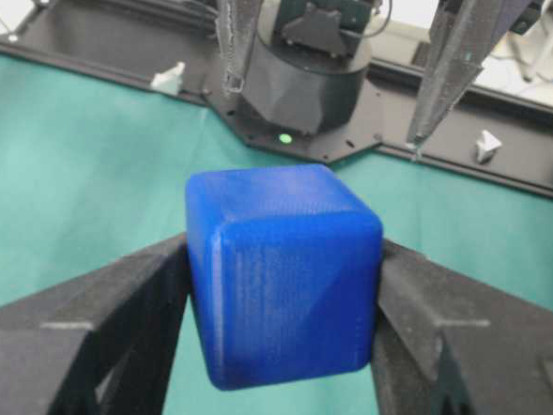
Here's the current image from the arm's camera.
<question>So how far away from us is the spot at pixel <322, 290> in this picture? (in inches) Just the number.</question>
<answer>5.0</answer>
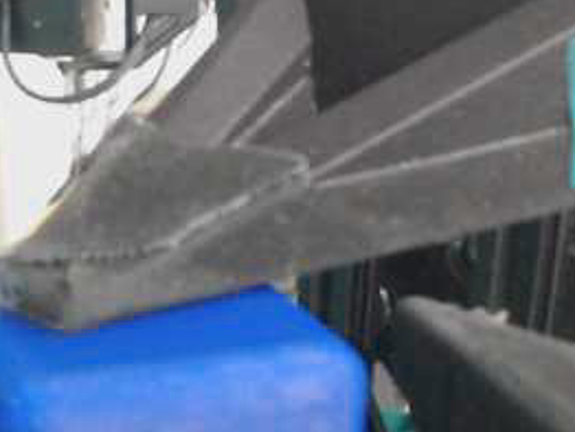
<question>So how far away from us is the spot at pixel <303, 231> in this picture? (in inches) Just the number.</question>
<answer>6.2</answer>
